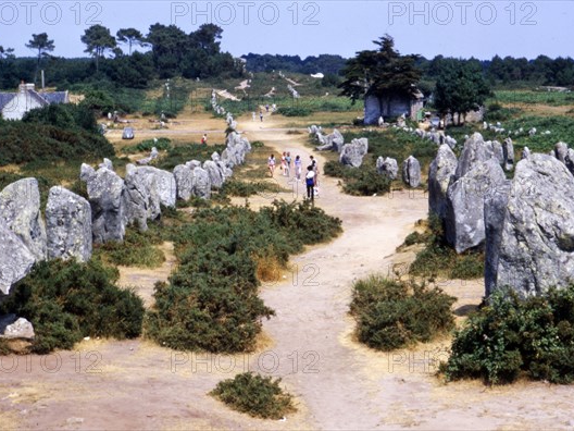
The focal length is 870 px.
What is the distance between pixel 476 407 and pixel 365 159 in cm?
3328

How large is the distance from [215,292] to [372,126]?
177 feet

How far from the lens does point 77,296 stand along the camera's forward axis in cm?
1355

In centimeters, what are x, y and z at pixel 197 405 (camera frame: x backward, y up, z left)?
(-1030, -225, 107)

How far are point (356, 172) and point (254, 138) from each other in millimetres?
22792

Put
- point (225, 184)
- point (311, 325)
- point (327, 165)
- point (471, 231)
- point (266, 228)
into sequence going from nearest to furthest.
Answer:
point (311, 325) < point (471, 231) < point (266, 228) < point (225, 184) < point (327, 165)

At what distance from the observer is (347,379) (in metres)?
12.1

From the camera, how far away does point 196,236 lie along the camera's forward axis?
68.8 feet

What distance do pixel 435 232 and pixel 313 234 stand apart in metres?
4.14

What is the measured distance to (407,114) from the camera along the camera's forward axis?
2726 inches

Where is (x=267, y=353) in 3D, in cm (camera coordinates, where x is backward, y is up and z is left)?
(-1340, -212, 29)

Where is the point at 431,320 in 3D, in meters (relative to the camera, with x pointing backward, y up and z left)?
(-13.65, -1.65, -2.26)

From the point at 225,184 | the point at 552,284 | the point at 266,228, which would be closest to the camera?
the point at 552,284

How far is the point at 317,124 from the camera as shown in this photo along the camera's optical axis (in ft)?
230

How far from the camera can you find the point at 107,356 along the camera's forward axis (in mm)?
12495

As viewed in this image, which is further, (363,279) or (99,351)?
(363,279)

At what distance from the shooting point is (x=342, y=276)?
18577mm

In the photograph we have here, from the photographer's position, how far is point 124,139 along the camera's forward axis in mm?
61561

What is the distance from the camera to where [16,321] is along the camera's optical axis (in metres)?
12.3

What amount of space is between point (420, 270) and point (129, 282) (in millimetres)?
5838

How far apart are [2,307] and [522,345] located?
24.1 ft

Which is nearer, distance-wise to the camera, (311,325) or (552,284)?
(552,284)
